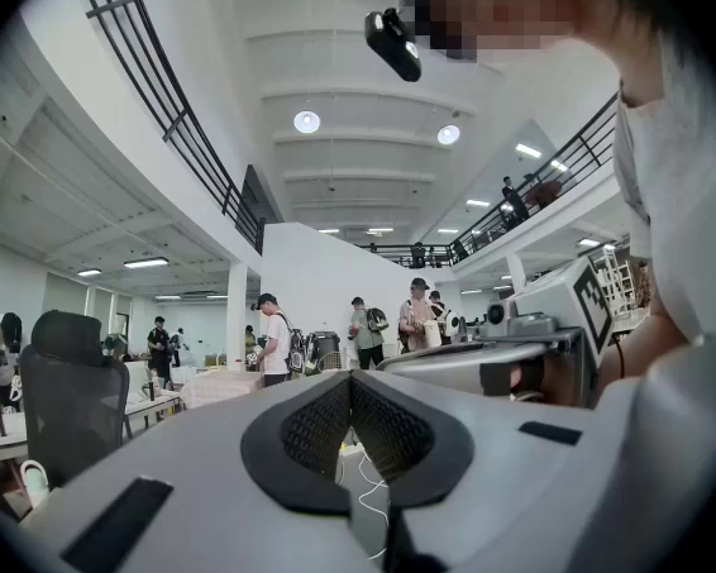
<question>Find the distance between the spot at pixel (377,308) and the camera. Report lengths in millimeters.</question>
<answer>approx. 3992 millimeters</answer>
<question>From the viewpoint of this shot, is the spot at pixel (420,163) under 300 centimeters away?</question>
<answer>no</answer>
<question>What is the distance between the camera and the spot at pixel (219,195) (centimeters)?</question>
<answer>approx. 253.8 centimeters</answer>
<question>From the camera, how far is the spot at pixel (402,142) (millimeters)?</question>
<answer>approx. 4625 millimeters</answer>
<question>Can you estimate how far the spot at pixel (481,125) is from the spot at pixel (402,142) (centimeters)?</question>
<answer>approx. 222.9 centimeters</answer>
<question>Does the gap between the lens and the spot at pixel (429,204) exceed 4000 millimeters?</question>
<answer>yes</answer>
